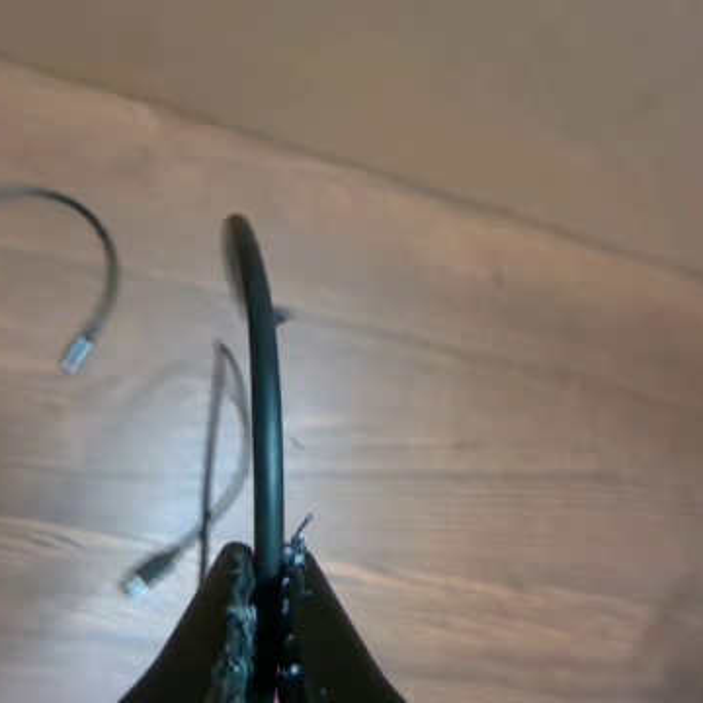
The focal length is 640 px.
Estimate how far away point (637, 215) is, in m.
0.660
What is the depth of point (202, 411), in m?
0.527
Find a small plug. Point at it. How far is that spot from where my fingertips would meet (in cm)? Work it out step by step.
Where the fingertips would meet: at (268, 577), depth ≈ 9.5 cm
Small plug: at (149, 573), depth ≈ 48.2 cm
Ahead = object depth − fingertip depth = 48.2 − 9.5 = 38.7 cm
Right of the fingertips ≈ -9.4 cm
Down from the fingertips ≈ 13.4 cm
Total distance = √(ahead² + right² + down²) = √(38.7² + (-9.4)² + 13.4²) = 42.0 cm
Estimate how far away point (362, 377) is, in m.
0.582
